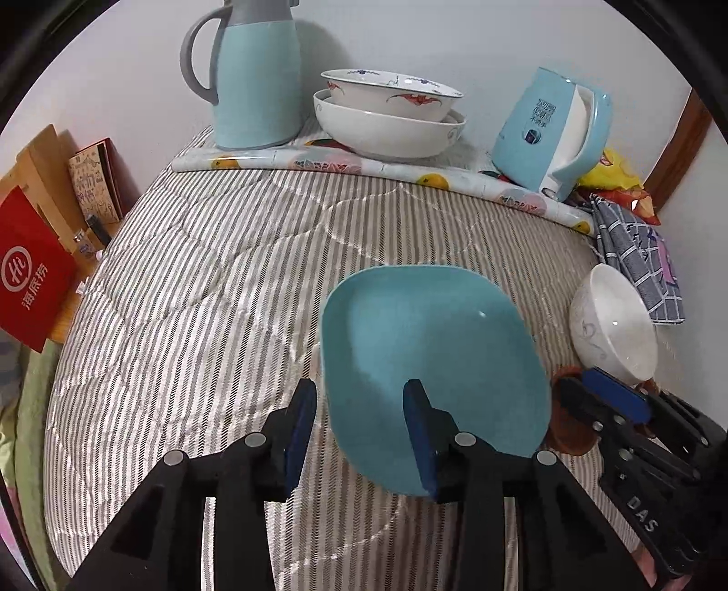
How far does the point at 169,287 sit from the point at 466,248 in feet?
0.916

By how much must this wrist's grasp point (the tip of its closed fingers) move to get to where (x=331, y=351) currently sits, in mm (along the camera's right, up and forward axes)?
(-16, 15, 27)

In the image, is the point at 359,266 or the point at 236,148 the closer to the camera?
the point at 359,266

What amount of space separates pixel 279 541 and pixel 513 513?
0.529ft

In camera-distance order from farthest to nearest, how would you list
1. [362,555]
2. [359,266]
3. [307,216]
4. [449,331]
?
[307,216], [359,266], [449,331], [362,555]

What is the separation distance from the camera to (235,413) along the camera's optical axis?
6.44 inches

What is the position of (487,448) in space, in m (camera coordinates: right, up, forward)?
(0.039, -0.040, 0.073)

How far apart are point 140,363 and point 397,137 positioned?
1.037 feet

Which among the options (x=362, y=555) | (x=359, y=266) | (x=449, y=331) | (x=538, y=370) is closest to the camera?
(x=362, y=555)

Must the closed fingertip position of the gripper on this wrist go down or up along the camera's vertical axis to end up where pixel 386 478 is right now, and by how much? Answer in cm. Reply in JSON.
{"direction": "down", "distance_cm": 4.4}

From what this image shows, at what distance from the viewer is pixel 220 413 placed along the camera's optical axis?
16.2cm

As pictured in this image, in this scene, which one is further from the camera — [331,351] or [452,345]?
[452,345]

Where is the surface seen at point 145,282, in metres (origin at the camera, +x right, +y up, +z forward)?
(-0.196, 0.031, 0.201)

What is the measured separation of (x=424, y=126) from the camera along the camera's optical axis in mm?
232

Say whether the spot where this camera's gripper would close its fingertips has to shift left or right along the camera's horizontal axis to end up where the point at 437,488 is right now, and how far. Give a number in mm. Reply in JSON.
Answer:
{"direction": "right", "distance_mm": 22}

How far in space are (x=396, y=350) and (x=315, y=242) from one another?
12.1 cm

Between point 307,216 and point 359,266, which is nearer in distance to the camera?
point 359,266

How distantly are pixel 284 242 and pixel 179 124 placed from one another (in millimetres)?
424

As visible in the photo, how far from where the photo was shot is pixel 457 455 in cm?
7.4

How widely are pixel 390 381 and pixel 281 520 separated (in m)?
0.114

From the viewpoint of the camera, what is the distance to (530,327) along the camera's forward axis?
8.74 inches

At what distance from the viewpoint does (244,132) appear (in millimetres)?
280

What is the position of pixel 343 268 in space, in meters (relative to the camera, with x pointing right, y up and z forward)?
(-0.013, 0.040, 0.229)

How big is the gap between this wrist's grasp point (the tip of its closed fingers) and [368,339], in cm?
5.7

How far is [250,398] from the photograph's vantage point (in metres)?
0.170

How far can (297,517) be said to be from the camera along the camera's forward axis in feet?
0.443

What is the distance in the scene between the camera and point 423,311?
0.643 feet
